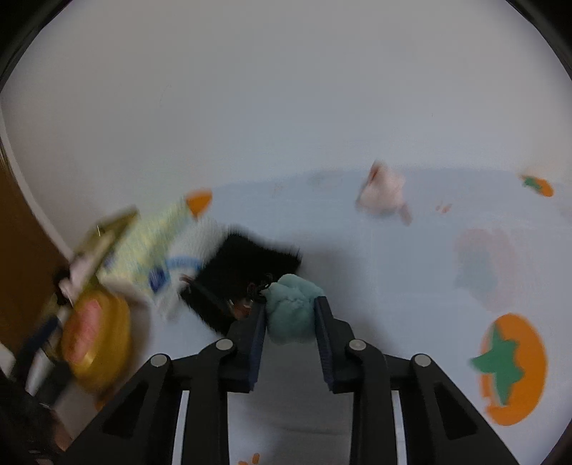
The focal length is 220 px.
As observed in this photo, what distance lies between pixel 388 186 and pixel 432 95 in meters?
0.139

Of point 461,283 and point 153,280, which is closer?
point 461,283

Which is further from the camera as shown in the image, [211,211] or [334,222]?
[211,211]

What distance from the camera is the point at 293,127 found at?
0.806ft

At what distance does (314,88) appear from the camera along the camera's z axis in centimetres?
19.8

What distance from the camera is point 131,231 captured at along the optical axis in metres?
0.218

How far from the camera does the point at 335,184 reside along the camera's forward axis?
10.12 inches

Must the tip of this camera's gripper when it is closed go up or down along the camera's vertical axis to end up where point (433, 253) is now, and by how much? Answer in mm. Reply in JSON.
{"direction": "up", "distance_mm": 34}

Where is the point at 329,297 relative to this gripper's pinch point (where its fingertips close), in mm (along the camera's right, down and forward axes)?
(32, -3, 24)

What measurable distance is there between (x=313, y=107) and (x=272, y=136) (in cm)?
6.9

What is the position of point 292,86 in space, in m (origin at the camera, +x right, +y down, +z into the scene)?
(0.010, -0.190, 0.202)

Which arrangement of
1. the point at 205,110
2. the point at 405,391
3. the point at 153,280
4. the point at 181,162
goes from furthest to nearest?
the point at 181,162, the point at 205,110, the point at 153,280, the point at 405,391

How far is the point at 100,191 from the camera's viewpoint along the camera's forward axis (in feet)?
1.314

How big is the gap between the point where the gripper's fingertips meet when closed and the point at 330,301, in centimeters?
3.9

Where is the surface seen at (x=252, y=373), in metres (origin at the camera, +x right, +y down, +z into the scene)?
(-0.012, 0.045, 0.071)

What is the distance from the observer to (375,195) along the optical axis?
0.643ft

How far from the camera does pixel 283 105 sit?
0.223 metres

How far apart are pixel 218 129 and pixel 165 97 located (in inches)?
4.06

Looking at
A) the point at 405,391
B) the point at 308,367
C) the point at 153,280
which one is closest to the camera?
the point at 405,391

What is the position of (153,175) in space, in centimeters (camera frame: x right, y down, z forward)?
(-24.7, -14.4, 34.4)

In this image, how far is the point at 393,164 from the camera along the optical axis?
251 millimetres

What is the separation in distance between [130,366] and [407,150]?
39.7cm

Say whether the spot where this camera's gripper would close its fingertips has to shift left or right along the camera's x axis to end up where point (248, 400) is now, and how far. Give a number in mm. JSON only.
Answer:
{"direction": "left", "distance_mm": 23}

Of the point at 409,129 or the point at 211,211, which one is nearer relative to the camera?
the point at 409,129

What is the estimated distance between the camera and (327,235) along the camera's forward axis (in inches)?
7.77

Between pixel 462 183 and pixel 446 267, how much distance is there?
0.498 ft

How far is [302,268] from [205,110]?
0.808 feet
